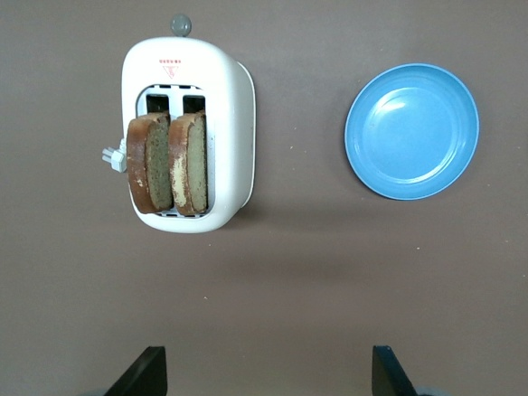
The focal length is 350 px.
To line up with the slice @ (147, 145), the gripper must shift left.
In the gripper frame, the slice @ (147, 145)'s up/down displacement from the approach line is 12.0 centimeters up.
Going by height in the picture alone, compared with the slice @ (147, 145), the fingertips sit lower.
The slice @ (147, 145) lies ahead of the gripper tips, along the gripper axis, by 18.7 centimeters.
